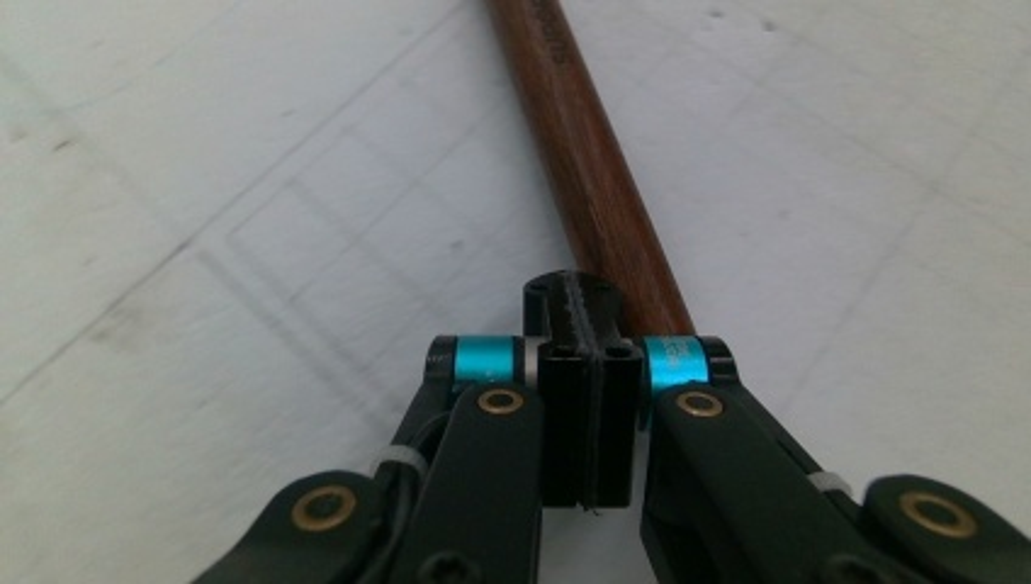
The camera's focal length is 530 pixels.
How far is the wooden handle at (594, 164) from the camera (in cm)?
10.0
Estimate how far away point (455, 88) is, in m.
0.137
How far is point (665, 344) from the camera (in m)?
0.079
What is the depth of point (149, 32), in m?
0.146
